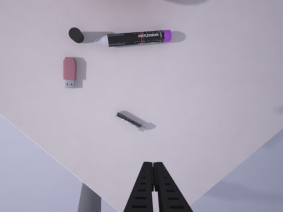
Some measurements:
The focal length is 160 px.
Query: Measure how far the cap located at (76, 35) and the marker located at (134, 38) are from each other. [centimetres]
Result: around 7.4 centimetres
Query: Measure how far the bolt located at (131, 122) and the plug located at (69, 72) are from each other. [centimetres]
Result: around 11.6 centimetres
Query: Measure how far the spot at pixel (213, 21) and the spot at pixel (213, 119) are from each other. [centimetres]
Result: around 17.0 centimetres
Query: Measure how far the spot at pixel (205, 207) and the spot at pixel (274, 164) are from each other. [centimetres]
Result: around 68.3 centimetres
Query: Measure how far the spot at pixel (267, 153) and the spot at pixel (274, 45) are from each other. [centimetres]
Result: around 132.8 centimetres
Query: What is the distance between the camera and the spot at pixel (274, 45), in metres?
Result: around 0.290 metres
